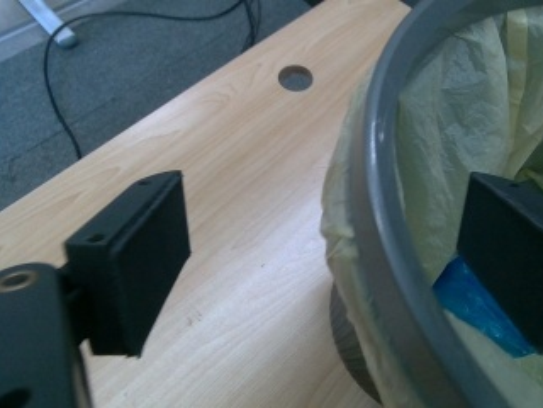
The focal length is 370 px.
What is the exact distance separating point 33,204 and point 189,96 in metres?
0.224

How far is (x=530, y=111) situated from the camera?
20.1 cm

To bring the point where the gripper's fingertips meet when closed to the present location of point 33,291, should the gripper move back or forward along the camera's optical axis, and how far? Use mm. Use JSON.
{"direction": "back", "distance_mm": 39}

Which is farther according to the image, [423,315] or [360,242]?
[360,242]

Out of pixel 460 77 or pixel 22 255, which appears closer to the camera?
pixel 460 77

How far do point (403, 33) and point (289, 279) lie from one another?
0.283 meters

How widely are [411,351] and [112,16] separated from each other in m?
1.747

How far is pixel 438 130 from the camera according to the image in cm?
18.8

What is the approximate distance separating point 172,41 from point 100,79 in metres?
0.301

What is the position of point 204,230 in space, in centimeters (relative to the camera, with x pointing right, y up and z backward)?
(-7.3, -2.9, -41.7)

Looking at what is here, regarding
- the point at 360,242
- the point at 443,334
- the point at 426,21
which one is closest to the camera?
the point at 443,334

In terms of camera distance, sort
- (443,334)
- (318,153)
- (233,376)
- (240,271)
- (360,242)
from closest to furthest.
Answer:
(443,334), (360,242), (233,376), (240,271), (318,153)

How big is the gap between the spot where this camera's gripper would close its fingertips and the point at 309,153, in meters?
0.358

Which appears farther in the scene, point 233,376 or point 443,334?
point 233,376

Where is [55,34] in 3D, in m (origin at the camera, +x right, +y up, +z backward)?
(-0.784, 0.615, -1.405)

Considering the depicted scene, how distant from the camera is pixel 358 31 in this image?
1.817 ft

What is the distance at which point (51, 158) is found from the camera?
1.217 metres

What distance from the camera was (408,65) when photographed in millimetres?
156

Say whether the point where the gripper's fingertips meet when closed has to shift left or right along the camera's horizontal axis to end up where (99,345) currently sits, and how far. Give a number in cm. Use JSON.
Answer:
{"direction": "left", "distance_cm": 5.0}

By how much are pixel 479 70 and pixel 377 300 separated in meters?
0.138

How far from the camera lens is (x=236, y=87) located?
1.663ft

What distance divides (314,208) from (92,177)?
262mm

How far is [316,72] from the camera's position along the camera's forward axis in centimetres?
51.8

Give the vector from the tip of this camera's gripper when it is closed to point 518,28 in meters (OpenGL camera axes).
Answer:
(0.110, 0.084, -0.068)

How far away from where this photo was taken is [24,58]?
4.606ft

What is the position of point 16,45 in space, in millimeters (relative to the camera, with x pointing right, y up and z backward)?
(-936, 584, -1433)

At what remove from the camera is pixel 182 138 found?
1.545ft
